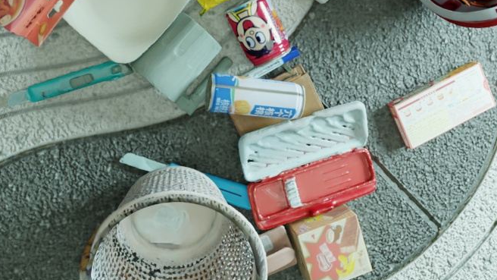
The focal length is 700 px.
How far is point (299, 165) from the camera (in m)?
1.00
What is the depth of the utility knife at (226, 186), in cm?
102.1
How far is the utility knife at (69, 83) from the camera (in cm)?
97.7
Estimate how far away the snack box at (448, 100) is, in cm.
108.2
